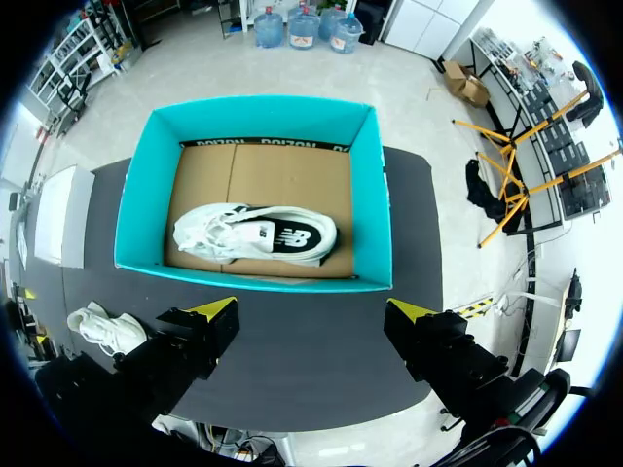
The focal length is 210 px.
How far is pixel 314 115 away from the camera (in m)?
0.32

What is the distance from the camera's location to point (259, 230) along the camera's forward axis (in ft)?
0.97

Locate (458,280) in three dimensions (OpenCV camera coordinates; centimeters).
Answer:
(110.7, 38.9, 125.1)

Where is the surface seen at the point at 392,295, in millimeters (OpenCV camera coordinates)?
(166, 138, 396)

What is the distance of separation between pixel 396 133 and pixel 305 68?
990mm

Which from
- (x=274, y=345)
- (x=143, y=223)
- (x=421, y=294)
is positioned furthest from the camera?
(x=421, y=294)

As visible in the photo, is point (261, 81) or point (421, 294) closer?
point (421, 294)

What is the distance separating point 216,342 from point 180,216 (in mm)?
382

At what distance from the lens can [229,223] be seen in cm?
30.0

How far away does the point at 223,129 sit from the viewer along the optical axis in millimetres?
346

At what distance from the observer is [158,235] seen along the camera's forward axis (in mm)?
326

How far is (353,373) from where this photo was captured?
1.178ft

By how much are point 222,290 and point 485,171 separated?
2.32m

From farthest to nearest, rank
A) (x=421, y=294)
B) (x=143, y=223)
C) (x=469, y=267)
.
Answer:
1. (x=469, y=267)
2. (x=421, y=294)
3. (x=143, y=223)

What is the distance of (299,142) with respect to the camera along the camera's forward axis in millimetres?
405

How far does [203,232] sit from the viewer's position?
289mm

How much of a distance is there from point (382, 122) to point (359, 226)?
139.7cm

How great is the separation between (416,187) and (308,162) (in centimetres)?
26.1

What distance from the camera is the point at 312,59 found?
4.751 ft

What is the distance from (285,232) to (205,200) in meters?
0.19

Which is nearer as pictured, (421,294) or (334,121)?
(334,121)

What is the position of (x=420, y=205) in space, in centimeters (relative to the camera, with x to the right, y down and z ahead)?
(25.0, -5.6, 43.7)

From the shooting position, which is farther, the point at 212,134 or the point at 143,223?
the point at 212,134
